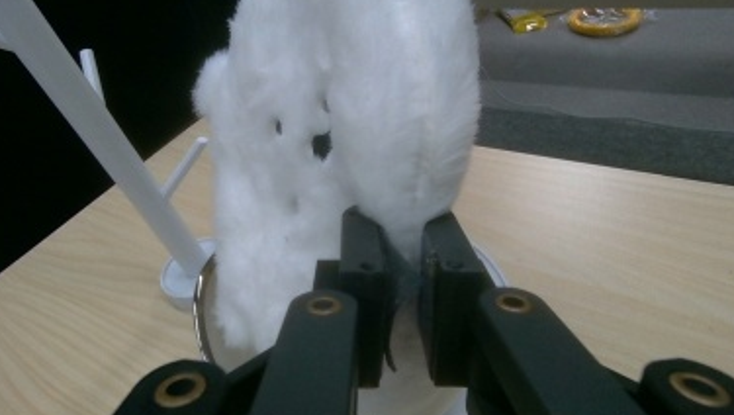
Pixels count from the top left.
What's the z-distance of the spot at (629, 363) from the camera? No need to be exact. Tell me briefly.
Close to 9 inches.
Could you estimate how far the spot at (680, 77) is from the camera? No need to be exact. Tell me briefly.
The spot at (680, 77) sits about 59 inches away.
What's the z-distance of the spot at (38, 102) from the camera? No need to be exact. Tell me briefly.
I'd estimate 19 inches.
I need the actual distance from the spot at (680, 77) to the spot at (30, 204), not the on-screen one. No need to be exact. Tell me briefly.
roughly 74 inches
